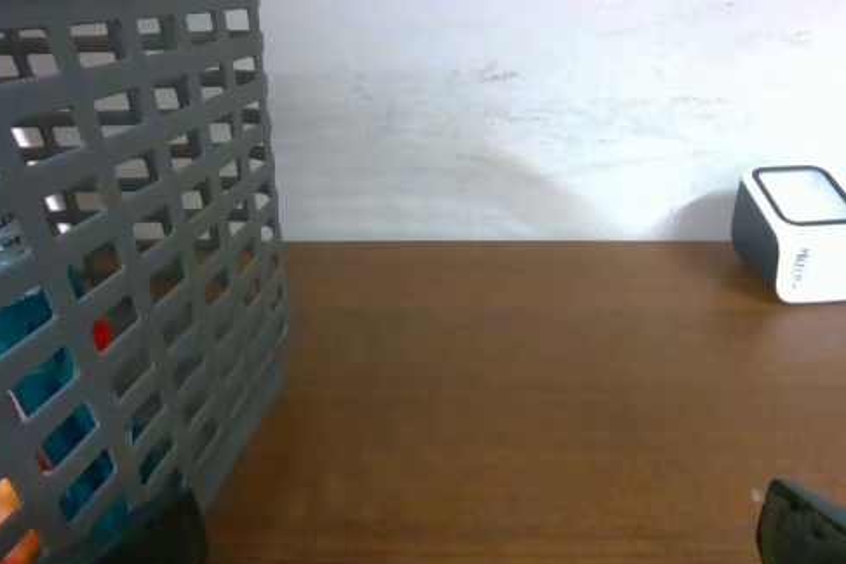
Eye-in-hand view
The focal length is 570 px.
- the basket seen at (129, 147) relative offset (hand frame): 121 mm to the left, 40 mm up, 127 mm forward
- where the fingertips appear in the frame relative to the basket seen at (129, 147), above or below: below
